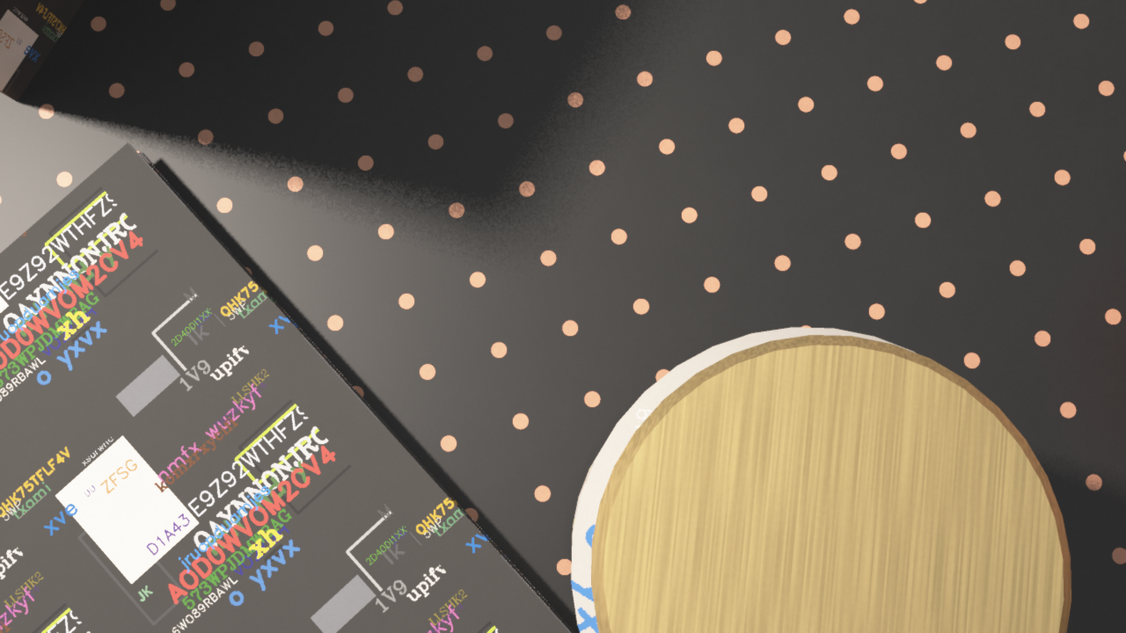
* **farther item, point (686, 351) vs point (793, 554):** point (686, 351)
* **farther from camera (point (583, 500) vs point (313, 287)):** point (313, 287)
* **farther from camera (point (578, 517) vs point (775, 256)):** point (775, 256)
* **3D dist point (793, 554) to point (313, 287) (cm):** 17.4
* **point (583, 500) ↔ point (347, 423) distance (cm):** 11.1
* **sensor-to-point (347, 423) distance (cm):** 34.4
